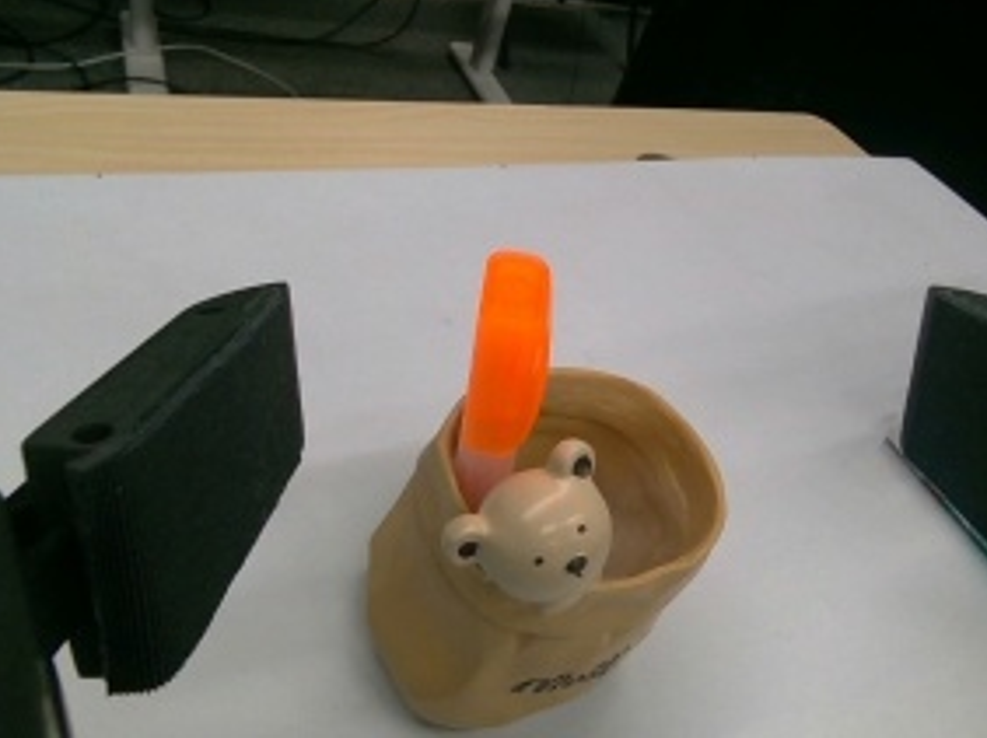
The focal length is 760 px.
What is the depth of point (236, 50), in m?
1.60
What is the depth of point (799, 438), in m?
0.34
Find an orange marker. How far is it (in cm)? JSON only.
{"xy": [509, 362], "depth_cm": 15.5}
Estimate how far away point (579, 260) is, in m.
0.39
